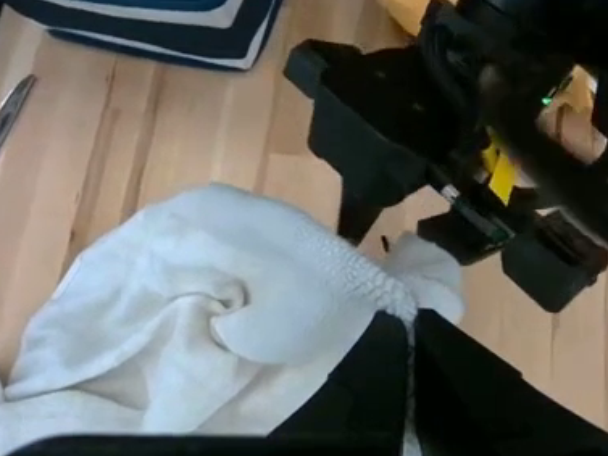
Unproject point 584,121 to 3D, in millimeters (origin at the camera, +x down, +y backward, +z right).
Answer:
(-99, -469, 261)

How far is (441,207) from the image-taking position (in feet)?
1.523

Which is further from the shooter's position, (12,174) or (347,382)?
(12,174)

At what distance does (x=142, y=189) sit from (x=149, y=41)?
13.8cm

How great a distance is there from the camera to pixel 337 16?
0.543 meters

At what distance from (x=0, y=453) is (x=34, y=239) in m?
0.189

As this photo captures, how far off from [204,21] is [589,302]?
39.5cm

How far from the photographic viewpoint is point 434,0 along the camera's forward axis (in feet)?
0.712

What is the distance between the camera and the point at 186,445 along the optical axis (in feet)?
0.118

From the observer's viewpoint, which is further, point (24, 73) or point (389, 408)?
point (24, 73)

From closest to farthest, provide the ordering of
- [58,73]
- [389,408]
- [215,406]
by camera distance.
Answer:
[389,408], [215,406], [58,73]

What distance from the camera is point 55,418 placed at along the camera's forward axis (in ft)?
1.398

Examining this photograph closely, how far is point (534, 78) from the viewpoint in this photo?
0.200m

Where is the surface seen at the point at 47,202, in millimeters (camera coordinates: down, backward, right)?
(-24, -519, -244)

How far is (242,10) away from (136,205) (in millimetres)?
202

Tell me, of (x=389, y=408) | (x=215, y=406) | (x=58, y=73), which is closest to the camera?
(x=389, y=408)

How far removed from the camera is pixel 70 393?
437 mm

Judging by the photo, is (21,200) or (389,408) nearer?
(389,408)

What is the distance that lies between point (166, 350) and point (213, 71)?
0.913ft

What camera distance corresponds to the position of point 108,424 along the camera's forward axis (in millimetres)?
429

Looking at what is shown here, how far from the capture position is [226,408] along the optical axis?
1.405 ft

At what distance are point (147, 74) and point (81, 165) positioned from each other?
0.113 m

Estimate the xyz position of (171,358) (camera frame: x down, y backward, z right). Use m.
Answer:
(0.110, -0.445, -0.110)
